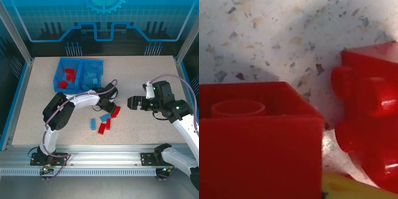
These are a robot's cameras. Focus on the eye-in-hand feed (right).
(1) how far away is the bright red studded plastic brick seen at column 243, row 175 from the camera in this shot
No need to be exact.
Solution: I'd say 0.07 m.
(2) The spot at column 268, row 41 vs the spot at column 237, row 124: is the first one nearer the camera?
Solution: no
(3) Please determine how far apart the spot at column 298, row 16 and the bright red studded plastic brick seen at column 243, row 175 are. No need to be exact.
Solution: Looks like 0.05 m.
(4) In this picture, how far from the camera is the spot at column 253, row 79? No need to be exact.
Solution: Estimated at 0.10 m.
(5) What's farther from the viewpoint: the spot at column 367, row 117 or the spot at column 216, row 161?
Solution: The farther one is the spot at column 367, row 117.
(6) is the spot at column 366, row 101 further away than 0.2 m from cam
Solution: no
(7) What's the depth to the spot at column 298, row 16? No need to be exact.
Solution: 0.10 m, roughly.
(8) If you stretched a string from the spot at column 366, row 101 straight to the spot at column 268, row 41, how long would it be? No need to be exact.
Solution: The distance is about 0.03 m.
